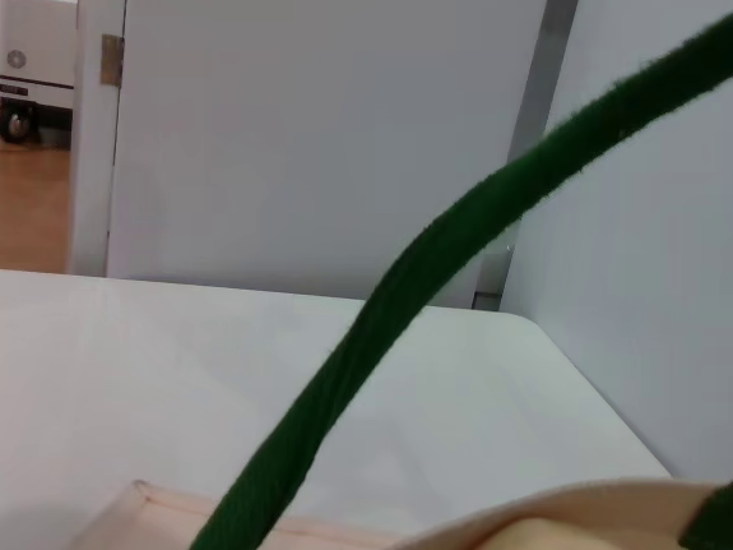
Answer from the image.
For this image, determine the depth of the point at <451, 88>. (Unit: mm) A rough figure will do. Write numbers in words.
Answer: Eight hundred eighteen millimetres.
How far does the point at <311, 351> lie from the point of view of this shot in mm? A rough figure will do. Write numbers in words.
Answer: Six hundred ninety-four millimetres.
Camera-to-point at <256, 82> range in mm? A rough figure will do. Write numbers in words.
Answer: Seven hundred seventy-three millimetres.
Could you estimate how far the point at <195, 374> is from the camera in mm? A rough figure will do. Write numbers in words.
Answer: Six hundred twenty-eight millimetres.
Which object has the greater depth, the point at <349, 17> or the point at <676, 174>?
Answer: The point at <349, 17>.
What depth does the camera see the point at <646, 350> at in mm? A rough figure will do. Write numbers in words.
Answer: Six hundred sixty-eight millimetres.
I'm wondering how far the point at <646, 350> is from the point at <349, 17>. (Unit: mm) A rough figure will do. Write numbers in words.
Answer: Four hundred twenty-five millimetres.
